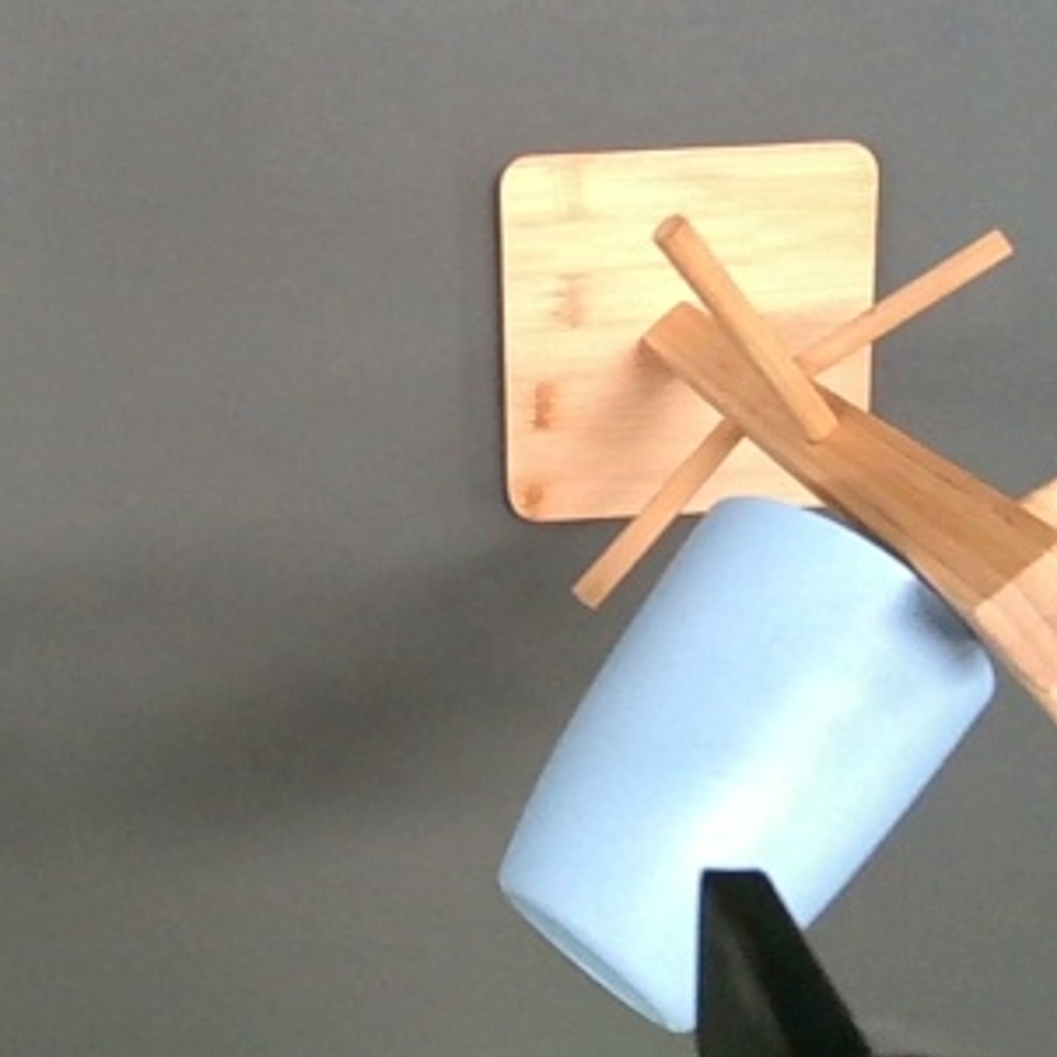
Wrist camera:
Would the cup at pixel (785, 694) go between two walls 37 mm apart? no
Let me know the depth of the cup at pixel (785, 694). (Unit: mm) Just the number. 291
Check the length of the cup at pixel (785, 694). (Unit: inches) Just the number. 4.4
